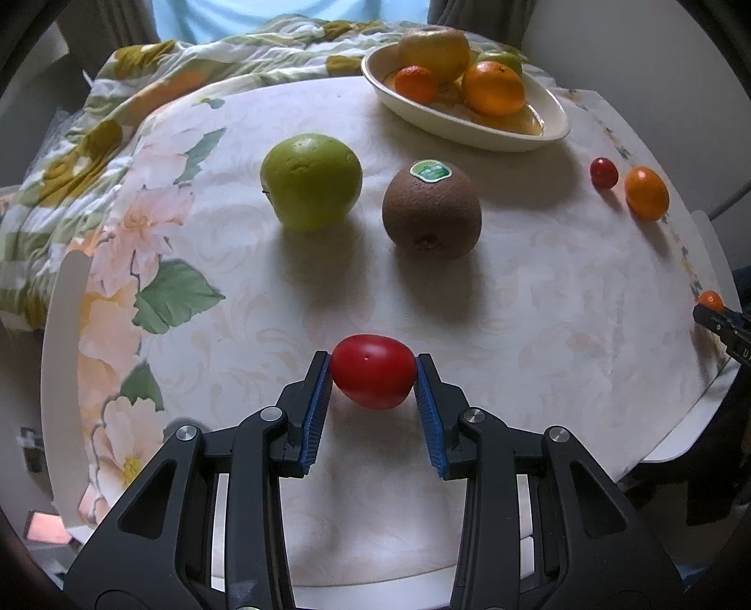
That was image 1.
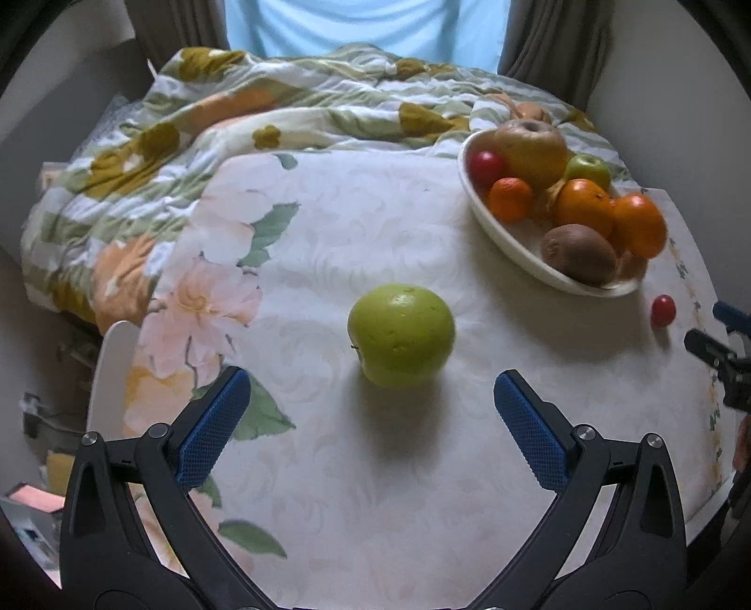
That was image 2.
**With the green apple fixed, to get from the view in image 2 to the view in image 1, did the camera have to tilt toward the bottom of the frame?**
Yes.

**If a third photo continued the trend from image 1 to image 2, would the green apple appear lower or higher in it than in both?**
Lower.

